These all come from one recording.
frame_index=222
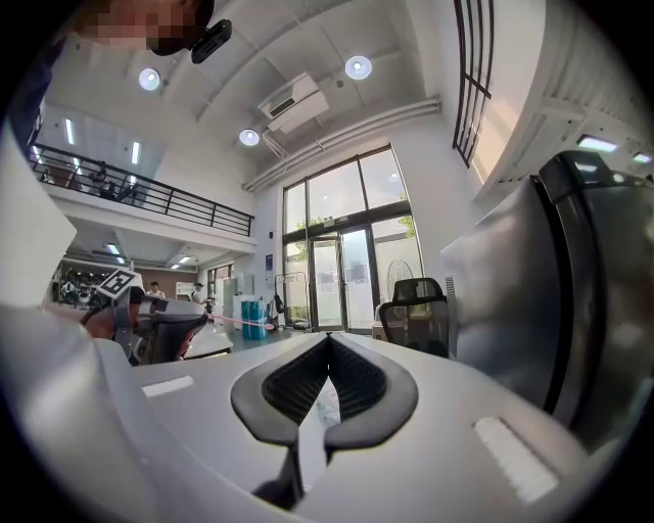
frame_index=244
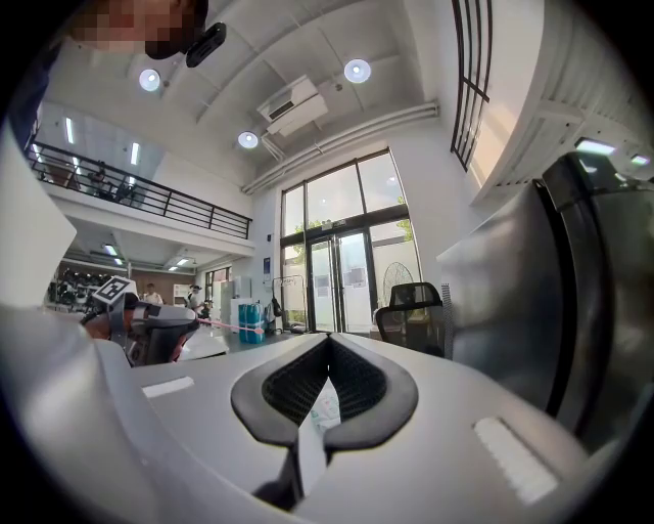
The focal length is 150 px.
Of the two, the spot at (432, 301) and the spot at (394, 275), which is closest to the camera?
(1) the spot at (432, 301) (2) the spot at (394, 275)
(1) the spot at (432, 301)
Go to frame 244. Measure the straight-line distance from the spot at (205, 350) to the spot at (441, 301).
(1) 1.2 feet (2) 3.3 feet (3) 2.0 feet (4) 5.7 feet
(4) 5.7 feet
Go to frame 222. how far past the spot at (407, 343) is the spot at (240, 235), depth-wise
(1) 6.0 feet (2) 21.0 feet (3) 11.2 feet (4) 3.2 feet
(3) 11.2 feet
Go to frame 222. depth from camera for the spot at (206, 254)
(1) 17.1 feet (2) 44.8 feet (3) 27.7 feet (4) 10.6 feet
(1) 17.1 feet
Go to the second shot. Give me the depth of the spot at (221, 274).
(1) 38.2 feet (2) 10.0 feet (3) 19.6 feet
(3) 19.6 feet
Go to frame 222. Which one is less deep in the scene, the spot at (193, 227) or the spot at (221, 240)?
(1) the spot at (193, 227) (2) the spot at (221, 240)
(1) the spot at (193, 227)
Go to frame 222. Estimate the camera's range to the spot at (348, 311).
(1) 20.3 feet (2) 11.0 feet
(2) 11.0 feet
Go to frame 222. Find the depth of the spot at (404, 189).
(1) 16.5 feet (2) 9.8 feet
(2) 9.8 feet
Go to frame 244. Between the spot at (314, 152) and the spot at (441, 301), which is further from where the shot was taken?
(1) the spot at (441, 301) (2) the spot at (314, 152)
(2) the spot at (314, 152)
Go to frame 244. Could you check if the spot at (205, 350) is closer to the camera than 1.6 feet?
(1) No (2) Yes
(1) No
